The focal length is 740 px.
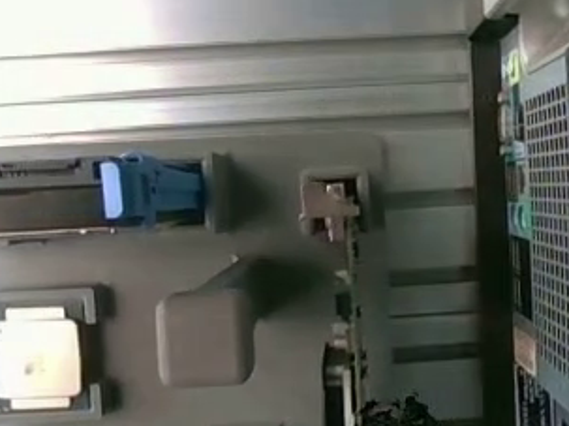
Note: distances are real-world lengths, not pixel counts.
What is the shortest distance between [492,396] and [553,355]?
79 millimetres

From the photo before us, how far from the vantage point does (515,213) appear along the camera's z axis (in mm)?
339

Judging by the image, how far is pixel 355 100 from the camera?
37.6cm

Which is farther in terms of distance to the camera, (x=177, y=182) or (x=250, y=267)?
(x=250, y=267)

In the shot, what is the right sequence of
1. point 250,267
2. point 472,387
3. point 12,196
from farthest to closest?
point 472,387
point 250,267
point 12,196

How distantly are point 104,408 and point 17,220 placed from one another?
0.173m

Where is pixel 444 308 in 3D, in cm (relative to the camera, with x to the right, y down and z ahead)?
(8.3, 5.0, 37.6)

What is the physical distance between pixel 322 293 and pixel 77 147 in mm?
143

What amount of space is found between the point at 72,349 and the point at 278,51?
178 mm

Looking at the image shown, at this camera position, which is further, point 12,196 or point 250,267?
point 250,267

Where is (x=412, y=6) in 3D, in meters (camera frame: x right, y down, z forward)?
(0.065, -0.105, 0.371)

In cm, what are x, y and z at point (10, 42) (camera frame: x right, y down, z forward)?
(-13.8, -8.7, 38.9)

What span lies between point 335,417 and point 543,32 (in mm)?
175

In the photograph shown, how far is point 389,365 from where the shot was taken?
1.235 feet

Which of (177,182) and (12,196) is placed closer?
(12,196)

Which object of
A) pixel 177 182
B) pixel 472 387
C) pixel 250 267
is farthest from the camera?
pixel 472 387

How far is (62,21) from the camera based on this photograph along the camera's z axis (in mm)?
386

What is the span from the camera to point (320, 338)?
1.234 ft

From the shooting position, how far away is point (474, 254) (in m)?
0.373

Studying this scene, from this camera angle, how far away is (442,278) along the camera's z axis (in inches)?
14.78

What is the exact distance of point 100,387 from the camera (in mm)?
371

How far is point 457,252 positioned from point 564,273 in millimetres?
104

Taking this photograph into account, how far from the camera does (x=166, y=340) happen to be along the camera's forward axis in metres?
0.239
